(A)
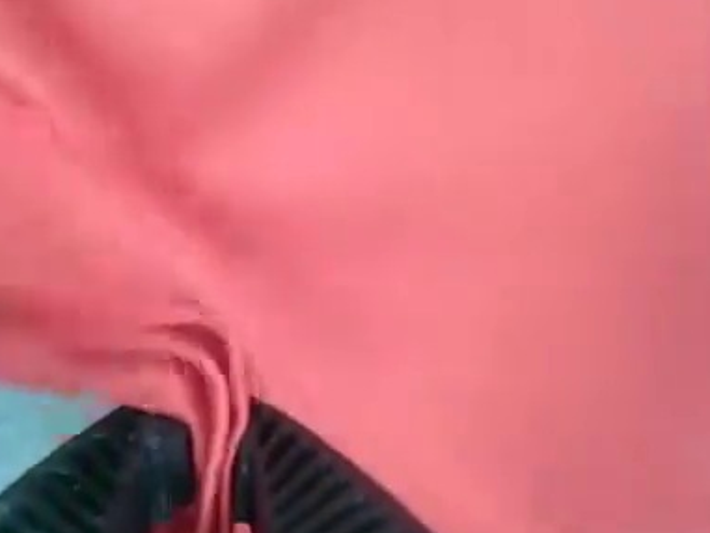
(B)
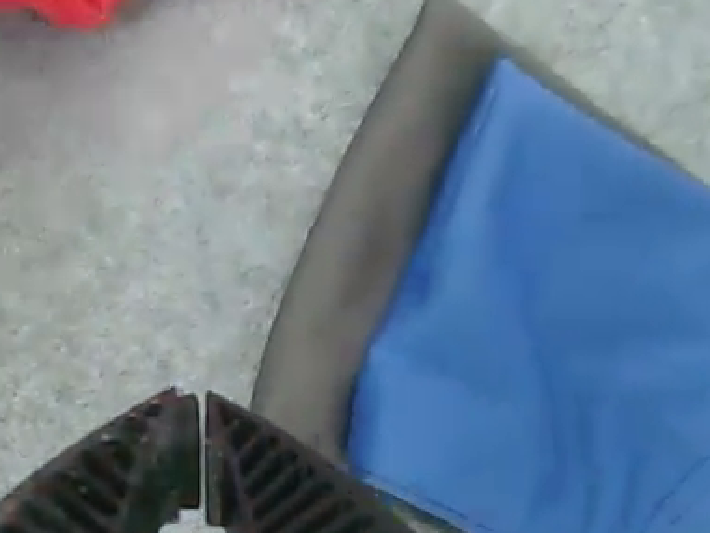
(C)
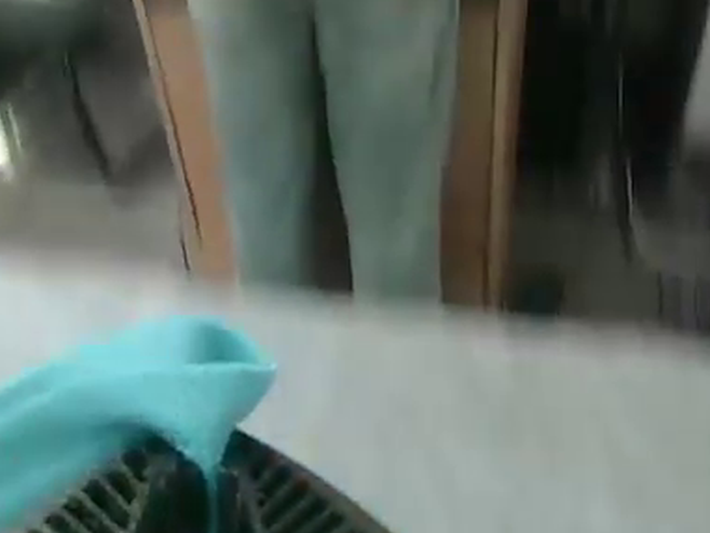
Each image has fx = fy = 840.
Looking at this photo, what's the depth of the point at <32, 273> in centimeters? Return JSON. {"value_cm": 63.8}
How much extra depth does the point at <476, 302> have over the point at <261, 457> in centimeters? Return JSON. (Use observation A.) {"value_cm": 4.0}
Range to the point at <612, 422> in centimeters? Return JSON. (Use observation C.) {"value_cm": 49.3}
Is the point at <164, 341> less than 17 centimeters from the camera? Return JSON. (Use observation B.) {"value": false}
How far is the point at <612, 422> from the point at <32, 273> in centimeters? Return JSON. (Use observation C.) {"value_cm": 42.7}
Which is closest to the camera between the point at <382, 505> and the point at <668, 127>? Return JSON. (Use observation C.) {"value": "point at <382, 505>"}
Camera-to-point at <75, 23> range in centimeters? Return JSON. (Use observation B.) {"value_cm": 23.6}
